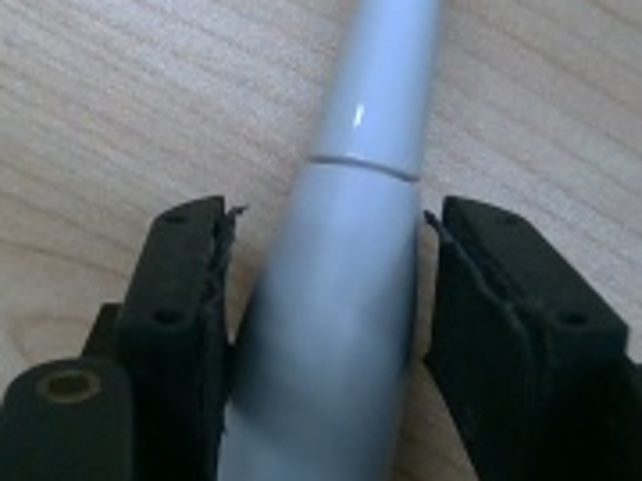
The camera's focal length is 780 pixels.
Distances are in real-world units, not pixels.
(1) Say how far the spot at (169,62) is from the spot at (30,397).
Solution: 2.6 in
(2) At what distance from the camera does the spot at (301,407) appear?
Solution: 3.4 in
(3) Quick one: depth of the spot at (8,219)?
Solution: 4.6 in
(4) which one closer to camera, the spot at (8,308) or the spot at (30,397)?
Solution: the spot at (30,397)
